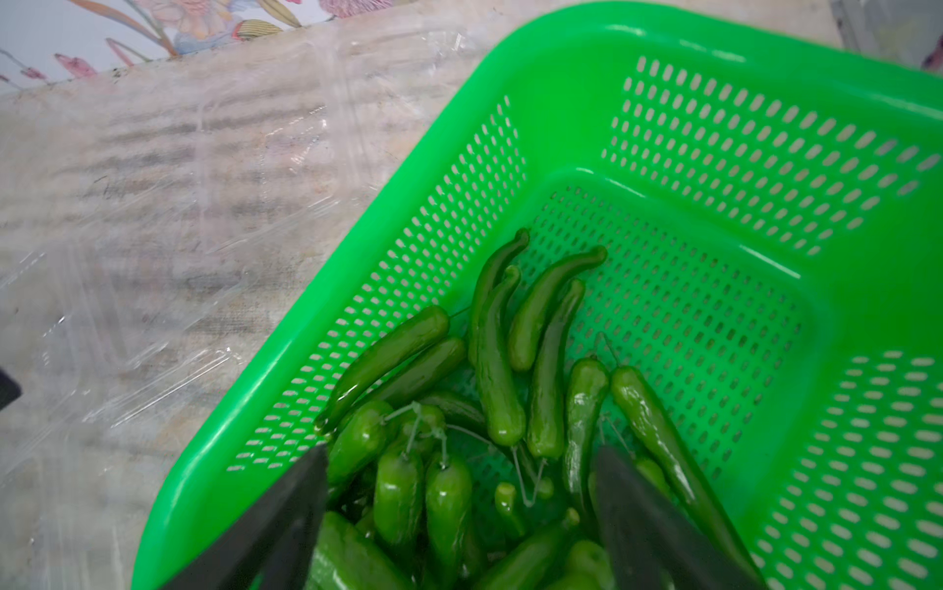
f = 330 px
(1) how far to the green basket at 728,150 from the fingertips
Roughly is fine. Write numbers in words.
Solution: Twenty-one centimetres.
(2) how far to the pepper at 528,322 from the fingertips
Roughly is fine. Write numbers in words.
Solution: Twelve centimetres.
